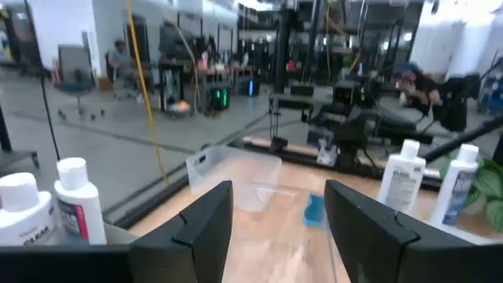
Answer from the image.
(1) Left or right of the claw is the white bottle near (75, 189)? Use a full sentence.
Solution: For alignment with the white bottle near (75, 189), the direction of travel is left.
(2) Is the white bottle near (75, 189) still farther away than 320 millimeters along the line the tool tip is pointing?
Solution: no
(3) In the end effector's frame, what's the up/down move from the current aim to the white bottle near (75, 189)? Roughly is fine. Use a full sentence.
Solution: In tool coordinates, the vertical delta from the gripper's pointing axis to the white bottle near (75, 189) is 89 millimeters down.
